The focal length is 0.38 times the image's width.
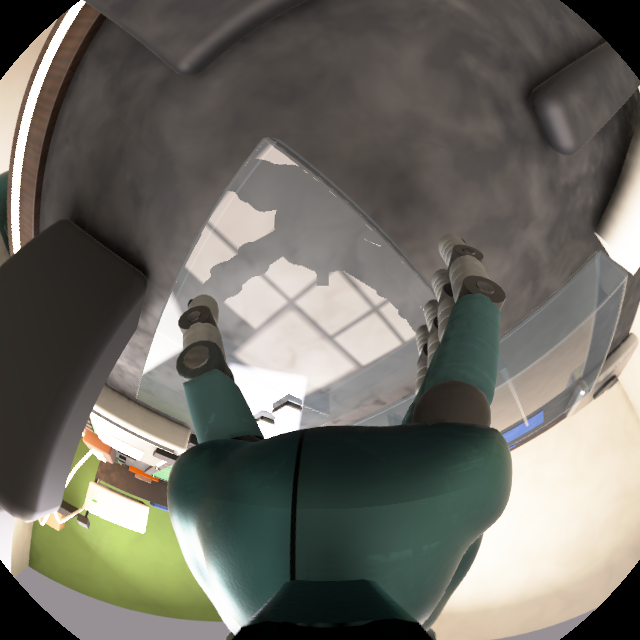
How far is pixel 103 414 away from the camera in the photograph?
0.939 feet

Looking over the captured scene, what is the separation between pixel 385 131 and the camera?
114 mm

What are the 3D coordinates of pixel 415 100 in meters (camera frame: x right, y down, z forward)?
(0.060, -0.137, 0.098)

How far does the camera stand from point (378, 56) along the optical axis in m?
0.08

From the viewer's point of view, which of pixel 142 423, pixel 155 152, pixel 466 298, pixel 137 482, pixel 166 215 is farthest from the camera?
pixel 137 482

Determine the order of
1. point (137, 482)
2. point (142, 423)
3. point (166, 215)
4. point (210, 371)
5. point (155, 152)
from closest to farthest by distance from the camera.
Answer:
point (210, 371), point (155, 152), point (166, 215), point (142, 423), point (137, 482)

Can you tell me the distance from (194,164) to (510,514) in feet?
8.88

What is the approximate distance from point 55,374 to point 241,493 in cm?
15.4

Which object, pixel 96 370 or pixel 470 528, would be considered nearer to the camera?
pixel 470 528

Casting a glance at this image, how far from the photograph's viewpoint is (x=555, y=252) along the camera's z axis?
158 millimetres

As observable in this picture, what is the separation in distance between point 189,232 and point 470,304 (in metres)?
0.18

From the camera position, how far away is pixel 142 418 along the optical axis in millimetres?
333

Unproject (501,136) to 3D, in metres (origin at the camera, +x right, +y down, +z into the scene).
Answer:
(0.132, -0.133, 0.102)

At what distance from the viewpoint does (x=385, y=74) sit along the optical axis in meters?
0.09

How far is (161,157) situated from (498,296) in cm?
20.8

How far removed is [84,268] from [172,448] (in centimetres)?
37.7

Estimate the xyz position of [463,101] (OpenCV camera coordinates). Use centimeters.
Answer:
(9.5, -14.5, 9.2)

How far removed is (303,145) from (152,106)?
0.378 feet

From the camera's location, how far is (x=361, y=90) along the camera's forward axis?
0.10 m

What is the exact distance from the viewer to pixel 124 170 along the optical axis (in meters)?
0.12

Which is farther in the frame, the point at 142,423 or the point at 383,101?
the point at 142,423

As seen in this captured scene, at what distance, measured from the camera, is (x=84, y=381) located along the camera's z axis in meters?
0.10

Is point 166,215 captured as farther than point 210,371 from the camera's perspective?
Yes
